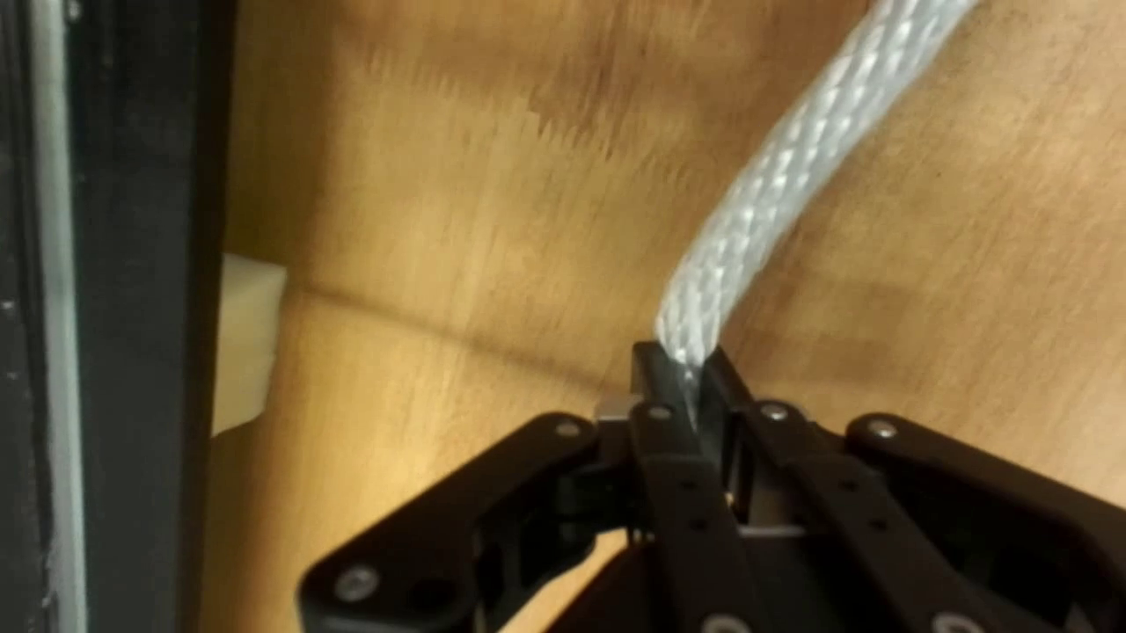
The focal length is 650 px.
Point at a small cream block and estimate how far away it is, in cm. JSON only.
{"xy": [244, 346], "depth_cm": 19.0}
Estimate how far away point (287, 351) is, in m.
0.207
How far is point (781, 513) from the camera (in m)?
0.107
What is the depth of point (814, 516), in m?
0.094
